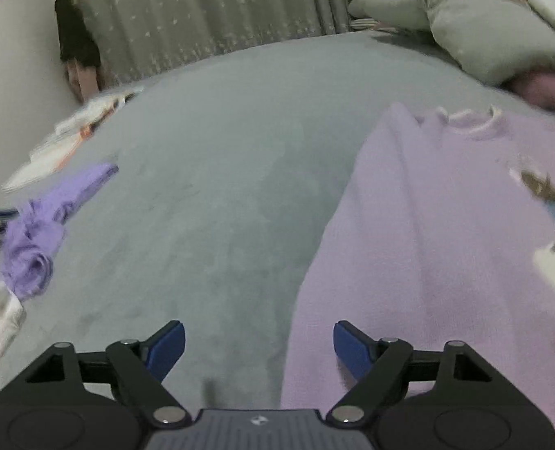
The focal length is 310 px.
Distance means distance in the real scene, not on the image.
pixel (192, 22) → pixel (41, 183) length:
197.5 centimeters.
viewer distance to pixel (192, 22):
187.2 centimeters.
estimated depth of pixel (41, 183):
53.2 centimeters.
